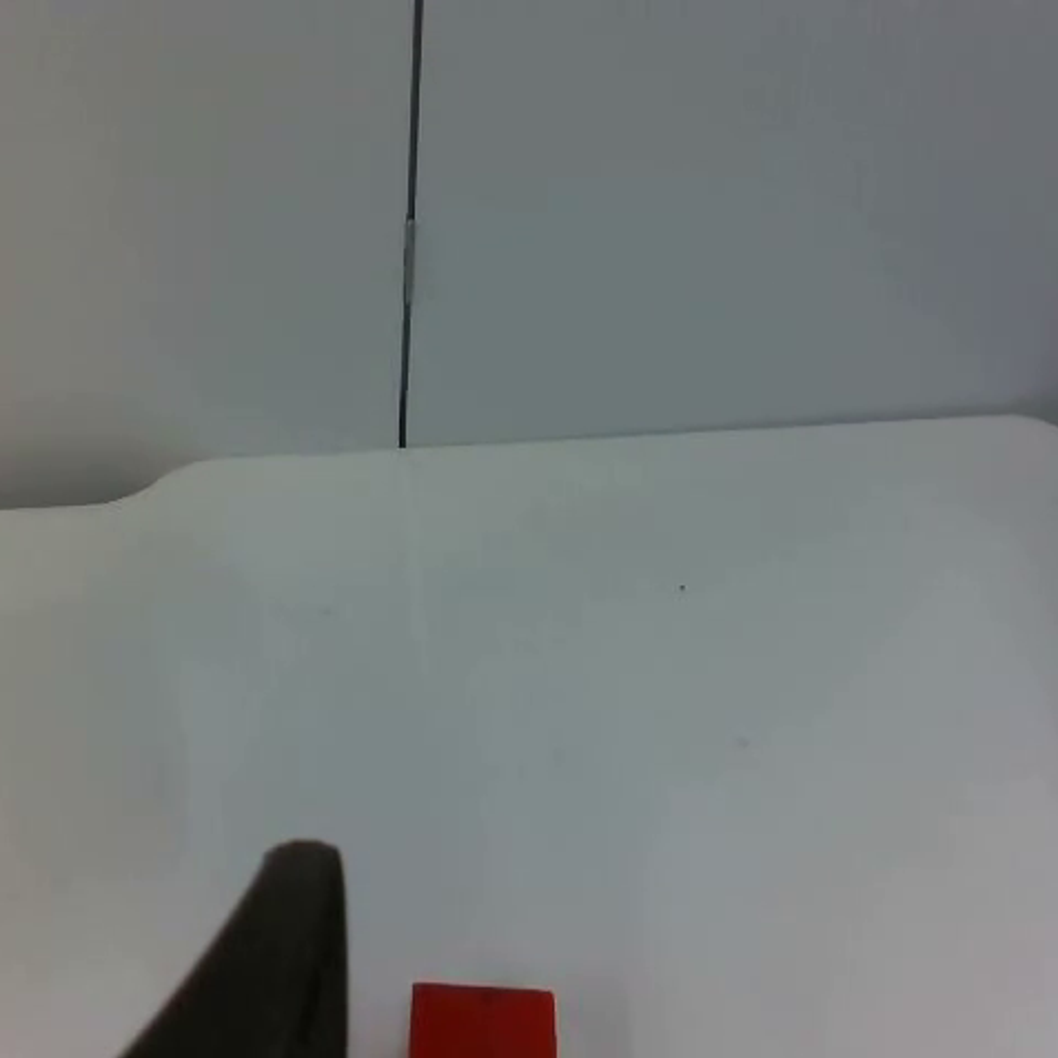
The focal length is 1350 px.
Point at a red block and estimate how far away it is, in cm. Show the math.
Pixel: (484, 1030)
Edge pixels: (411, 1023), (555, 1023)
Size in pixels = 555 - 411 = 144 px
Actual size ≈ 4.9 cm
Distance = focal length × actual size / size in pixels = 1350 × 4.9 / 144 = 45.9 cm
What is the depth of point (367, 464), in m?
0.711
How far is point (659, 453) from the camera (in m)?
0.724
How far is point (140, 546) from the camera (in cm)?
66.4
